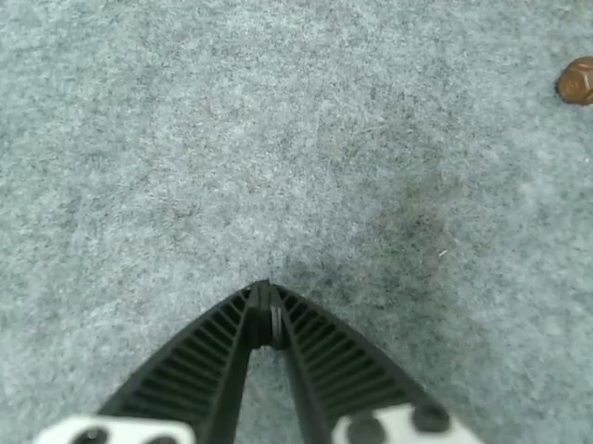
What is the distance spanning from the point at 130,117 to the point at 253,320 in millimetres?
108

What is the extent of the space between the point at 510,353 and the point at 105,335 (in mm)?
145

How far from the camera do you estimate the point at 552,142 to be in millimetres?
180

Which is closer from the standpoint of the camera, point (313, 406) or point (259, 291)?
point (313, 406)

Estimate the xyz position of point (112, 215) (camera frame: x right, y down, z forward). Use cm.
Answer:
(-7.0, -0.3, 16.0)

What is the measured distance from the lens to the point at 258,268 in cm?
15.7

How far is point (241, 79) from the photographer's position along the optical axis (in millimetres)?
182

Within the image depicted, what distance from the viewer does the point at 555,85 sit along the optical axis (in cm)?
19.0

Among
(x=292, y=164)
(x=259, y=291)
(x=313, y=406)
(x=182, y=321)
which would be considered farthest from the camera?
(x=292, y=164)

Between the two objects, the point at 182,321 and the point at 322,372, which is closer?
the point at 322,372

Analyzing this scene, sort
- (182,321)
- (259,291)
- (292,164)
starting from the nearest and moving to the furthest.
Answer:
(259,291)
(182,321)
(292,164)

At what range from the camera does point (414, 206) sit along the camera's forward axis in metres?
0.168

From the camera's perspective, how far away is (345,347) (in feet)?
0.323

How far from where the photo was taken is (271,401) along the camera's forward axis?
0.143m

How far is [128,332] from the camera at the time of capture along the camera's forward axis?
0.147m

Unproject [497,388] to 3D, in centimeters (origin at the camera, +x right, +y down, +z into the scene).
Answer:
(7.1, 5.8, 14.8)

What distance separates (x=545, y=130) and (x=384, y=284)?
101 mm

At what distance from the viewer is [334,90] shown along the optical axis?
0.601 feet

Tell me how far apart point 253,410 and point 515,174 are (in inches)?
5.46

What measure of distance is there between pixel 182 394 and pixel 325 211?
0.313 feet

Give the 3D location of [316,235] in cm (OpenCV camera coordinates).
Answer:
(0.8, 0.5, 16.2)

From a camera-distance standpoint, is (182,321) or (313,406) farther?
(182,321)

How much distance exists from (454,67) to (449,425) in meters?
0.165
